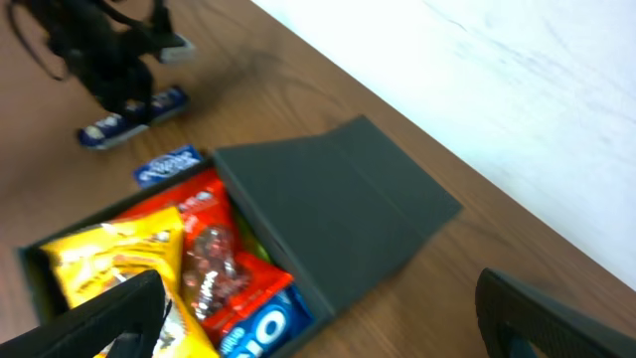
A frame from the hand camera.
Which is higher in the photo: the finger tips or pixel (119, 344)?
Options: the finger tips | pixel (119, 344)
the finger tips
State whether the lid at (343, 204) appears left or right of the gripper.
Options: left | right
right
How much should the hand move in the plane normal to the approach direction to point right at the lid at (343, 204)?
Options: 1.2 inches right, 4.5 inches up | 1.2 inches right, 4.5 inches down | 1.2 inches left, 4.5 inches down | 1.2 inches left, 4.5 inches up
1.2 inches right, 4.5 inches down
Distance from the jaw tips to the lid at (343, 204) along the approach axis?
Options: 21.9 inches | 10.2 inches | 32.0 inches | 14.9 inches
10.2 inches
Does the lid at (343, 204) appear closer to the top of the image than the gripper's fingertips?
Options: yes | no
yes
